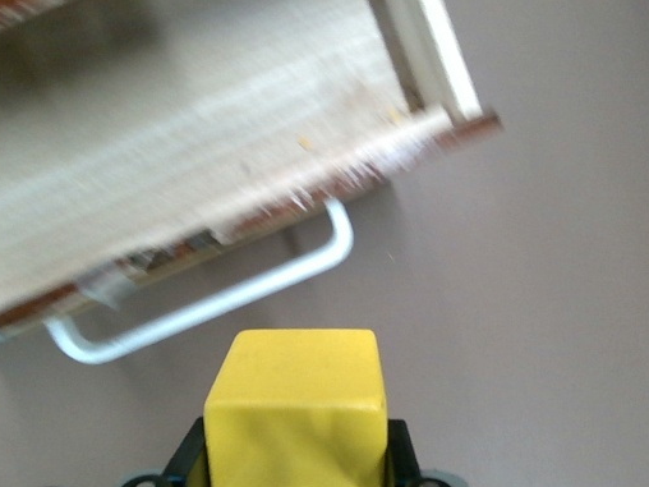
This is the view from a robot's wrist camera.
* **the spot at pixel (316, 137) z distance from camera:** 11 inches
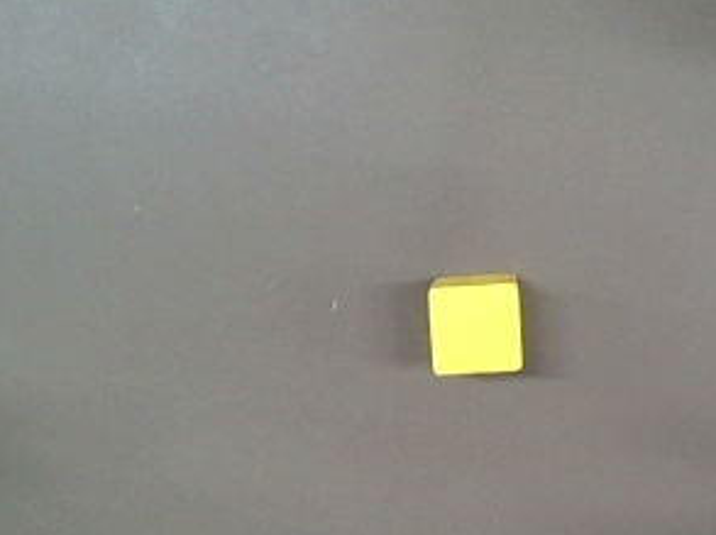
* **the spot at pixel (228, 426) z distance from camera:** 23 inches
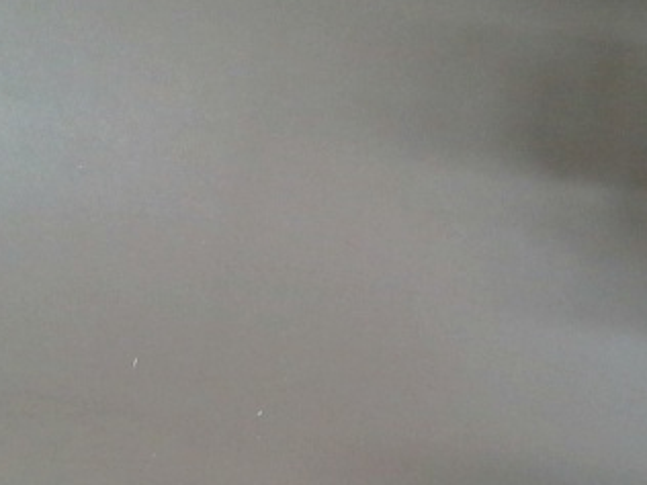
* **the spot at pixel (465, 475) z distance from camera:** 23 inches
